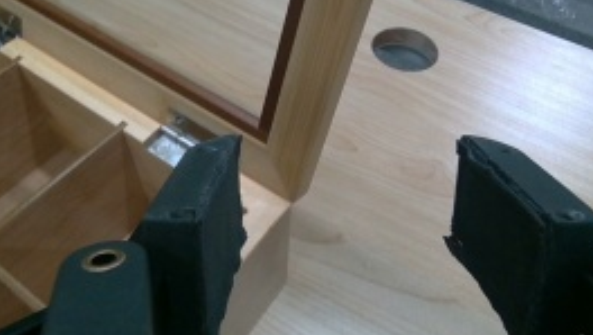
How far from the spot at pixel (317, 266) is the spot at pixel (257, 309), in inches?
1.7 in

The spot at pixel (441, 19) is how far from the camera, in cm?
38.1 cm

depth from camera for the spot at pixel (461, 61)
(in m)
0.351 m

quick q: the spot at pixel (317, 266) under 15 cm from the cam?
No

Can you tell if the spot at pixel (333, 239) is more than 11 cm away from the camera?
Yes

